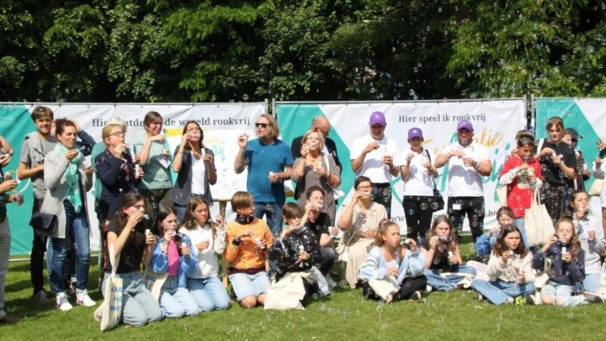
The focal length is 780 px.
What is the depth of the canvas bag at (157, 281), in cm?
654.1
